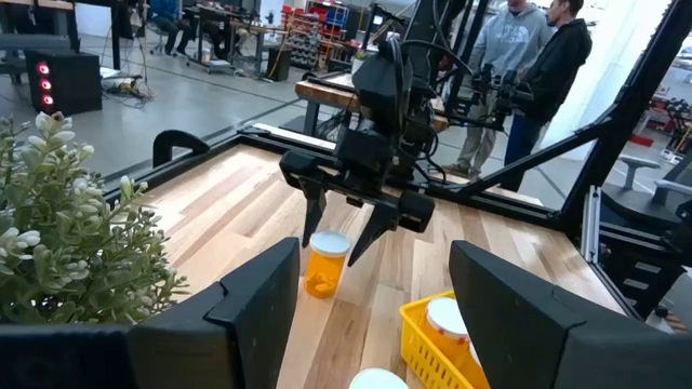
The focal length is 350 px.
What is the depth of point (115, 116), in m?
3.097
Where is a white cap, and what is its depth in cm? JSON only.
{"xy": [330, 243], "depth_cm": 38.1}
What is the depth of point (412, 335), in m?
0.319
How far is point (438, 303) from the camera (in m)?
0.325
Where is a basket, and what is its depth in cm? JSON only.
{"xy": [430, 371], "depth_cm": 30.6}
